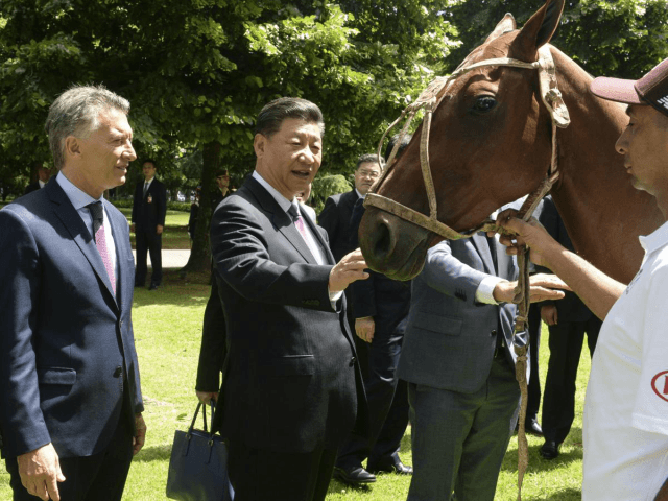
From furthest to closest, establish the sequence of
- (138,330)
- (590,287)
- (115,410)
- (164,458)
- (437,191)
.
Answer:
(138,330) > (164,458) > (115,410) > (437,191) > (590,287)

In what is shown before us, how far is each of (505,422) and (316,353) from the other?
1150mm

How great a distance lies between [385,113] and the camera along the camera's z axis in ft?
45.4

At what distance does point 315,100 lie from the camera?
13.4 metres

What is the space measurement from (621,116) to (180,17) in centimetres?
1119

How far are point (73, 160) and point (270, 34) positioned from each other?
10470 millimetres

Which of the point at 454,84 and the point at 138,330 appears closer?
the point at 454,84

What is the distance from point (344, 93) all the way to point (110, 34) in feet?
15.9

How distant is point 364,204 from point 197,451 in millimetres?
1524

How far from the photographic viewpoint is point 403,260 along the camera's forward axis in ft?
6.89

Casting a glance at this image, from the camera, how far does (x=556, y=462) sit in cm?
532

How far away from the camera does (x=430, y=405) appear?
308cm

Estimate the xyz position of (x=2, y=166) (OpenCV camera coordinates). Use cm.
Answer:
(-1397, -354, 2762)

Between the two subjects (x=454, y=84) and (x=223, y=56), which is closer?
(x=454, y=84)

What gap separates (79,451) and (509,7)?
71.5 ft

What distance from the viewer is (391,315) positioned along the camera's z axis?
5246mm

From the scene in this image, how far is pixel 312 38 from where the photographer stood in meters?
12.3

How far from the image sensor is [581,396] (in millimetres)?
7020

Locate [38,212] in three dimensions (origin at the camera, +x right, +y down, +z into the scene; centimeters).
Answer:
(-109, -14, 242)

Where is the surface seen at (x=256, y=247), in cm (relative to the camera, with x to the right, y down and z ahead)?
(-31, -1, 262)

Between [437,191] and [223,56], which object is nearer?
[437,191]

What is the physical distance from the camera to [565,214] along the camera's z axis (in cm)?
233

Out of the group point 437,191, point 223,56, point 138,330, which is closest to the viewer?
point 437,191
